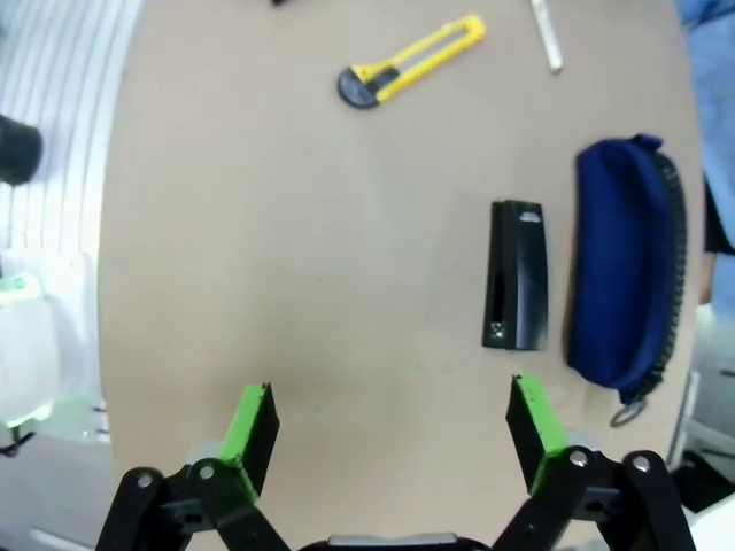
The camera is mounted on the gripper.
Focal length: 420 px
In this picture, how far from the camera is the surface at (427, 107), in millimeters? I'd say 312 mm.
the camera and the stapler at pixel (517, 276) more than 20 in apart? No
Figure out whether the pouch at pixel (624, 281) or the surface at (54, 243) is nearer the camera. It's the pouch at pixel (624, 281).
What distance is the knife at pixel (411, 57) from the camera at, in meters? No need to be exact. I'd estimate 0.31 m.
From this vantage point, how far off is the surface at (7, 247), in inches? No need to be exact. Roughly 15 in from the viewpoint.
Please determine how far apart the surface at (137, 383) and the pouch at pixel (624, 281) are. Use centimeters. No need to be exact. I get 40 cm.
